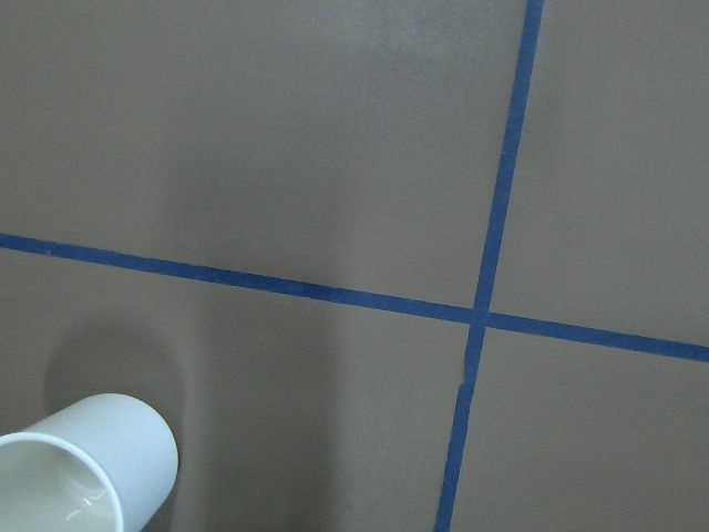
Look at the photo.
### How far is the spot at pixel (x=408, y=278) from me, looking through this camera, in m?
0.329

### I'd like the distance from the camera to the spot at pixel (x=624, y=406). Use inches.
12.8

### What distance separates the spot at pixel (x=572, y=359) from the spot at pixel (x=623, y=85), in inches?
6.8

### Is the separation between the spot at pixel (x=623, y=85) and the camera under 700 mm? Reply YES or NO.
YES

